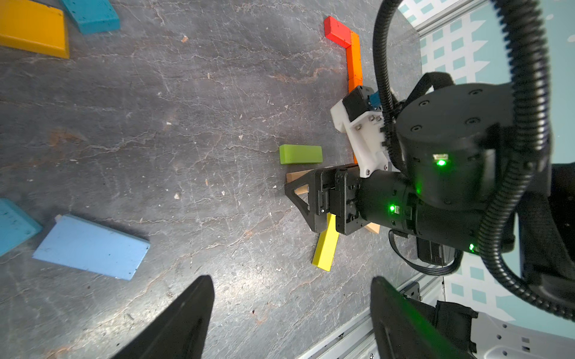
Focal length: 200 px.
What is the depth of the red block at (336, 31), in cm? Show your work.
Actual span: about 6.3 cm
Edges: (324, 23), (351, 41)
Apparent span = sqrt((351 - 324)^2 + (41 - 23)^2) = 32 px
Distance from the camera = focal length * actual span / apparent span = 200 * 6.3 / 32 = 39.4 cm
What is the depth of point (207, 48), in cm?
22.8
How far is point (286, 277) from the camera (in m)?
0.272
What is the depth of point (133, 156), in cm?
18.0
